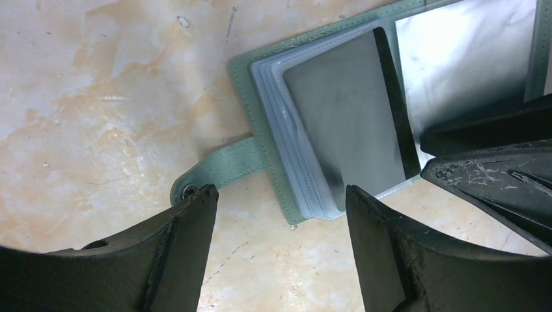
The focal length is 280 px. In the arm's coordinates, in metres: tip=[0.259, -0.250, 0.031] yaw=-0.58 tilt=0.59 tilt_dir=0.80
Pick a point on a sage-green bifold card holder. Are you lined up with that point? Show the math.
Sage-green bifold card holder: at (340, 110)
Spot straight below the gripper: (277, 180)
Gap right in the picture ≈ 0.031 m
Gap up in the picture ≈ 0.042 m
Picture right, in the arm's axes = (cos(yaw), sin(yaw)) = (cos(-0.58), sin(-0.58)) = (0.836, -0.548)
Picture up, in the arm's axes = (-sin(yaw), cos(yaw)) = (0.548, 0.836)
Move = gap right * picture right + gap up * picture up = 0.031 * (0.836, -0.548) + 0.042 * (0.548, 0.836) = (0.049, 0.018) m
Target = tip + move = (0.259, -0.250) + (0.049, 0.018) = (0.308, -0.232) m
Length of the move = sqrt(0.049^2 + 0.018^2) = 0.052 m
Lined up (within 0.02 m)? 0.052 >= 0.02, so no
